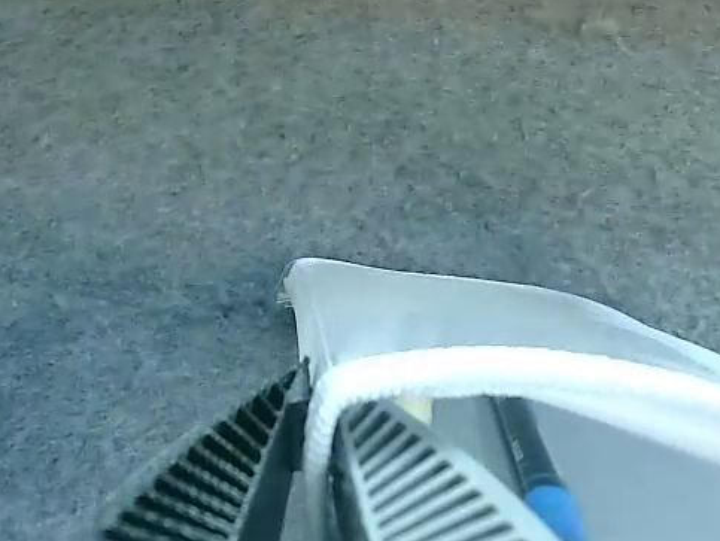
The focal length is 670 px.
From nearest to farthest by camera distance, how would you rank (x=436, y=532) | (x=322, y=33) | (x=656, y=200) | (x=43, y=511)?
(x=436, y=532) → (x=43, y=511) → (x=656, y=200) → (x=322, y=33)

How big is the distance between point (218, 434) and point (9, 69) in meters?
0.33

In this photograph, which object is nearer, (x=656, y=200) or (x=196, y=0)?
(x=656, y=200)

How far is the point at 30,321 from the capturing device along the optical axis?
0.970 feet

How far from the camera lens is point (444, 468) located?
0.329ft

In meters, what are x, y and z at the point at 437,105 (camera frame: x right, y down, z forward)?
(0.042, -0.089, 0.366)

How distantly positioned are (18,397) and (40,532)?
5.8 centimetres

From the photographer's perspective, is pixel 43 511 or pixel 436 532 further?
pixel 43 511

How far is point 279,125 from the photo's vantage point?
1.164ft

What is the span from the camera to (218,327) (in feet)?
0.98

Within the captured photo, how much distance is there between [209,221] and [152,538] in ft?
0.82

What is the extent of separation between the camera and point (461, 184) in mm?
343

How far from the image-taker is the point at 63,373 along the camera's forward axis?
0.28 m

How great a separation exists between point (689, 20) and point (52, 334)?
38.6 centimetres

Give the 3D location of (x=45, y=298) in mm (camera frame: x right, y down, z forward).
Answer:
(-143, 13, 301)

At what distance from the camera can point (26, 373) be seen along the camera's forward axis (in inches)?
11.19

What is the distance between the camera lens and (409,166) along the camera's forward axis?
346 mm
